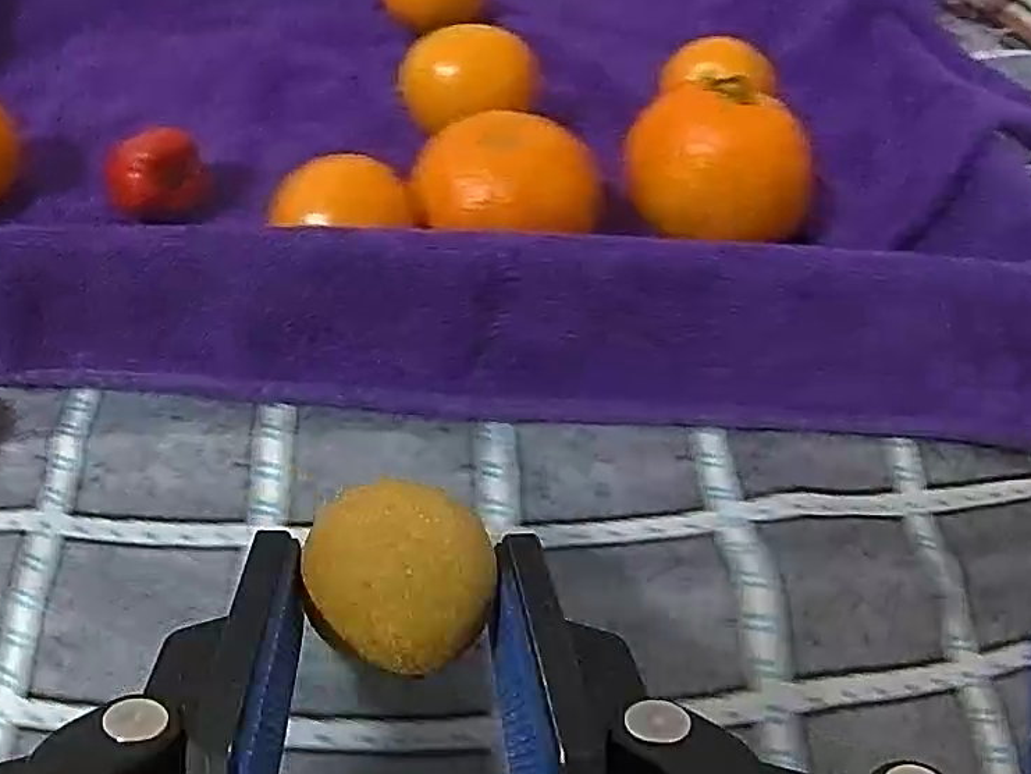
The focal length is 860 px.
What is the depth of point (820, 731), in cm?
11.5
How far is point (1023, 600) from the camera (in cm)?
12.5
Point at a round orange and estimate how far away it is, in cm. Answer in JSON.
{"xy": [715, 169], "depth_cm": 17.2}
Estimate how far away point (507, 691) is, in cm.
9.8
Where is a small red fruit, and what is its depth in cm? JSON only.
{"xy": [152, 174], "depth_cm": 19.4}
